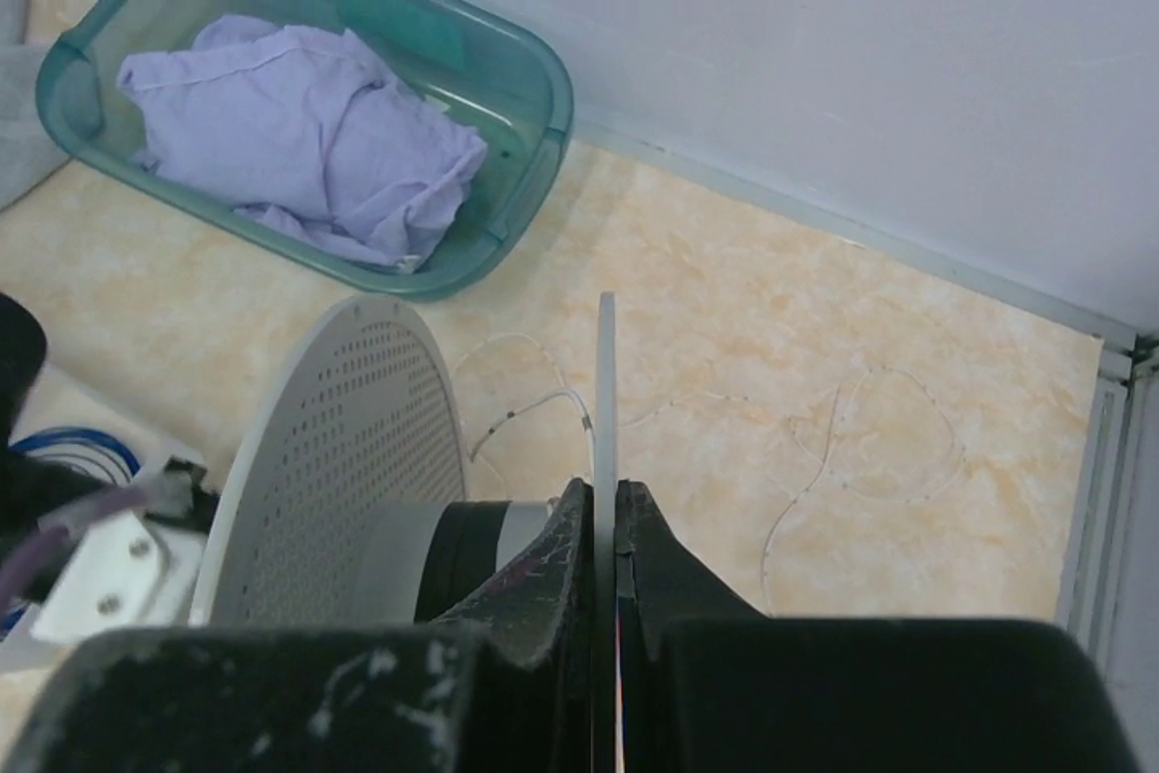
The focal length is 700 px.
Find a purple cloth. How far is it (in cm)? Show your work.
Position in the image: (288, 128)
Edge pixels: (146, 53), (464, 201)
Size in pixels = √((464 - 146)² + (201 - 53)²) = 351 px
Actual size ≈ 25.4 cm
Depth = focal length × actual size / size in pixels = 700 × 25.4 / 351 = 50.7 cm
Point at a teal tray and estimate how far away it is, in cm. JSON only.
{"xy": [469, 60], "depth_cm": 58.1}
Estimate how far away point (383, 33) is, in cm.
58.9
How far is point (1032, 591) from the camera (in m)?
0.538
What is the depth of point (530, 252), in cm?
58.4
